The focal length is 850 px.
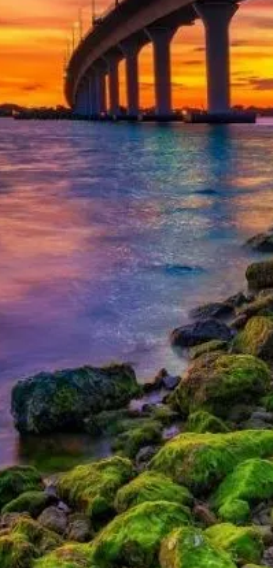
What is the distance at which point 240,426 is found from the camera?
5.79m

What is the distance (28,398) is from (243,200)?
17729 millimetres

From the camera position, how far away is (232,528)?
3.95 m

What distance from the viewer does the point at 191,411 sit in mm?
6181

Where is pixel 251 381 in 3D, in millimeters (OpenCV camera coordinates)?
(833, 703, 6150)

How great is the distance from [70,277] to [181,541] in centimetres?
1004

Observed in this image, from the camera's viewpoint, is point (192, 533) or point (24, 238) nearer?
point (192, 533)

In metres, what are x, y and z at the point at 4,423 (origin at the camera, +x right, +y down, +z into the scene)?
(-1.06, 1.13, 6.96)

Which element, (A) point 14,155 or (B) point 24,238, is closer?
(B) point 24,238

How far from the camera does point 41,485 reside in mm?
5344

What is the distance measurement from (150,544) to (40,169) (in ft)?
129

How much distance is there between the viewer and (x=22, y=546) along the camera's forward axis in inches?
159

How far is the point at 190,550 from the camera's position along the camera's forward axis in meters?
3.59

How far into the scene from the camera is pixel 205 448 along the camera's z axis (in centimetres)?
484

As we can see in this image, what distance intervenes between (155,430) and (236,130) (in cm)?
7328

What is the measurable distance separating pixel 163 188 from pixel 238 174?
4265 mm

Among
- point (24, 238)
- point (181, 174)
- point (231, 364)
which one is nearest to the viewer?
point (231, 364)

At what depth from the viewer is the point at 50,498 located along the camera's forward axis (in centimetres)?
502

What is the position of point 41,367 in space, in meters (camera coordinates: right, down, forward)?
(-0.94, 0.83, 8.53)

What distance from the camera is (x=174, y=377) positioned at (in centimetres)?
745

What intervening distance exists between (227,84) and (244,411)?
74.4 metres

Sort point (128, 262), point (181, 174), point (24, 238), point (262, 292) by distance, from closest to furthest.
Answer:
point (262, 292)
point (128, 262)
point (24, 238)
point (181, 174)

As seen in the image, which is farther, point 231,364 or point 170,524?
point 231,364
